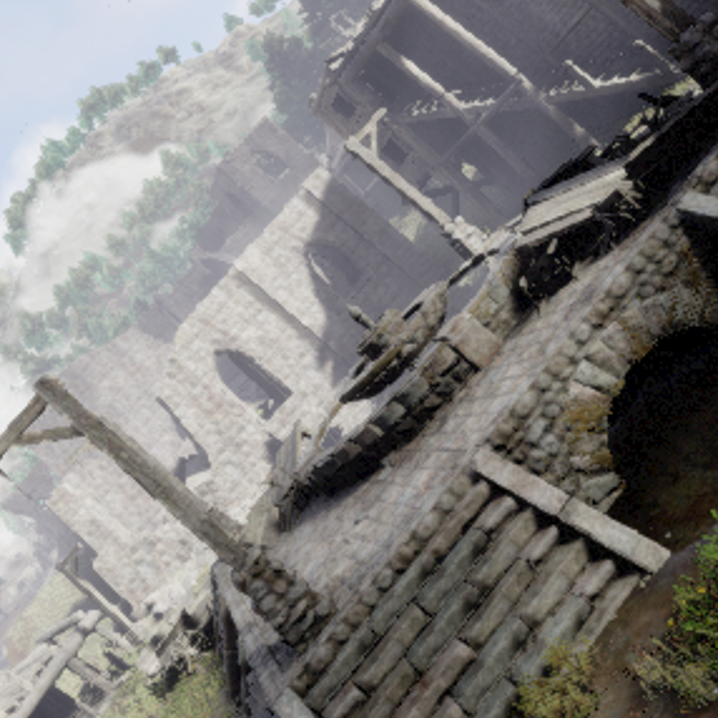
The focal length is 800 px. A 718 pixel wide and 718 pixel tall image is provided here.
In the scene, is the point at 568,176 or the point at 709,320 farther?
the point at 568,176

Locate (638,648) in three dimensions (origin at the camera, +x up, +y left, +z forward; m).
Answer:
(-2.64, -2.44, 8.19)

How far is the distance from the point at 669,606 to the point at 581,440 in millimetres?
2668

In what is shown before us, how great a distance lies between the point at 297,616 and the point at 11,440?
4.28 m

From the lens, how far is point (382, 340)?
16.0 meters

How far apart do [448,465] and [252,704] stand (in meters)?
4.92

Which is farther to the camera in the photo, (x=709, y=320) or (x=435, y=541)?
(x=709, y=320)

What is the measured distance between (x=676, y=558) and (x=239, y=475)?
28.2 meters

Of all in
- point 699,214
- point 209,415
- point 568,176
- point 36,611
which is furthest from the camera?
point 36,611

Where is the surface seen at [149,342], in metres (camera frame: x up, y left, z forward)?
(1.17, 14.89, 54.72)

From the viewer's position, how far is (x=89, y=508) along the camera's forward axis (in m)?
38.0

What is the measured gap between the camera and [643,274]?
11156mm

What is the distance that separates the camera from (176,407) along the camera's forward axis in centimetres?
3519

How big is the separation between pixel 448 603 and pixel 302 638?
6.33ft

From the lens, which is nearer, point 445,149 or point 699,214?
point 699,214

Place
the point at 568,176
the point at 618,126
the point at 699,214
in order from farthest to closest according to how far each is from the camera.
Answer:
the point at 618,126 > the point at 568,176 > the point at 699,214

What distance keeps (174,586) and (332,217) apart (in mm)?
18048

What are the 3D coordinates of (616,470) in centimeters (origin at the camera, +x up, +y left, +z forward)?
(-140, -311, 1122)

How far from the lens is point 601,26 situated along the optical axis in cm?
2905

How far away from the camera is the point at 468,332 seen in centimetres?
1357

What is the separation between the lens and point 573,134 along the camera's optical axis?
96.7ft

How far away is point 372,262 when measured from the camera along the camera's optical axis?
1501 inches

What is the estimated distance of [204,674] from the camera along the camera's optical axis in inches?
808
